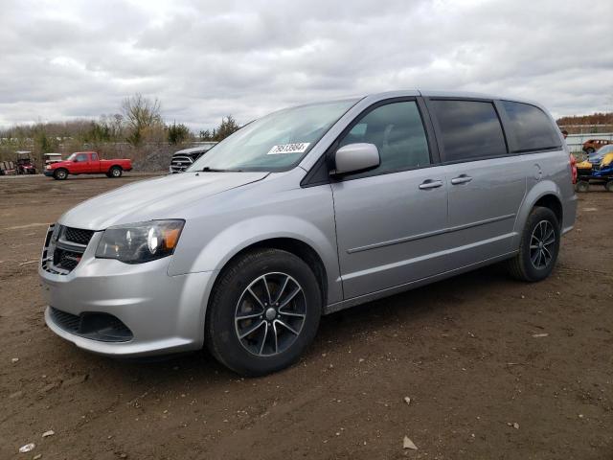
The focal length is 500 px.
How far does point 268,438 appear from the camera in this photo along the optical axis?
2.44 meters

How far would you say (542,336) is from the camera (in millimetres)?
3584

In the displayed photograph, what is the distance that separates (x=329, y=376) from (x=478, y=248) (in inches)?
73.6

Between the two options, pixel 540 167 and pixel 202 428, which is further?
pixel 540 167

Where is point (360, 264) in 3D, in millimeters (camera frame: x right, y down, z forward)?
(365, 230, 3396)

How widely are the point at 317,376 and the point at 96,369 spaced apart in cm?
144

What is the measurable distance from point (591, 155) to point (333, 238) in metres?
15.1

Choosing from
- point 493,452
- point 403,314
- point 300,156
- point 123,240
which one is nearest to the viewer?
point 493,452

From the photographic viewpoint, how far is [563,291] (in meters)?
4.61

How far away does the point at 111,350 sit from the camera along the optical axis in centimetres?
270

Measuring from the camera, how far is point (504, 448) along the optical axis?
2303 millimetres

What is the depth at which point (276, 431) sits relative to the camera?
8.18 ft

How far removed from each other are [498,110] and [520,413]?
2.94m

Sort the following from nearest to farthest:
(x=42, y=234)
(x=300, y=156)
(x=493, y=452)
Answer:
(x=493, y=452) < (x=300, y=156) < (x=42, y=234)

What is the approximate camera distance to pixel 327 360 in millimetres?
3262

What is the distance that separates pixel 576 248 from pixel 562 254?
53 cm

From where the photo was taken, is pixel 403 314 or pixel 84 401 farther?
pixel 403 314

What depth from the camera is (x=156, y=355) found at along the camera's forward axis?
2729 mm

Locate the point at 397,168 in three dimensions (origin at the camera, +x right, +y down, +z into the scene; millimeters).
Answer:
(655, -447, 3639)

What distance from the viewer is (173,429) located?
2545mm

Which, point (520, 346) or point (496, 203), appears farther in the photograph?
point (496, 203)

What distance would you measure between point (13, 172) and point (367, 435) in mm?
43138

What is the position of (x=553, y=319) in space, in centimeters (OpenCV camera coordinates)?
(192, 70, 392)
